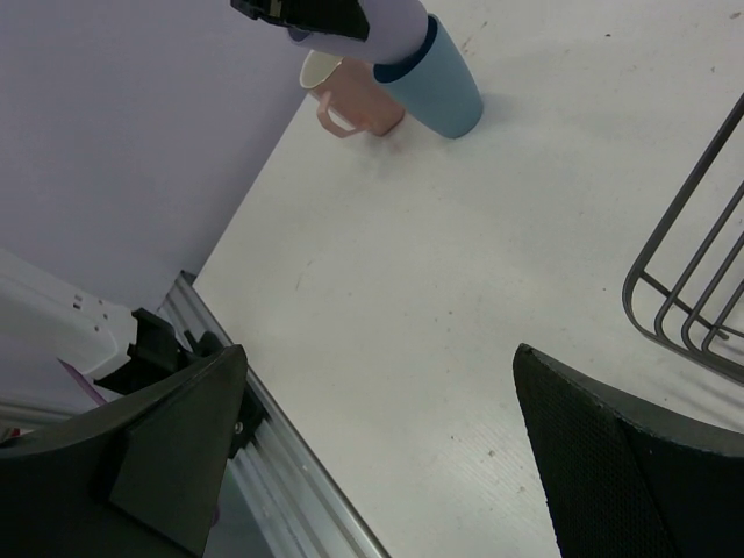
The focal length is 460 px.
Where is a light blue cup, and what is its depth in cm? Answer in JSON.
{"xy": [433, 81], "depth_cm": 40.4}
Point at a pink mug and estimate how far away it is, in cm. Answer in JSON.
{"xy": [344, 87], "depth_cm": 48.9}
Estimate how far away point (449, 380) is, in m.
0.380
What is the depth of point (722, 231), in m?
0.291
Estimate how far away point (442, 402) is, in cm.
37.7
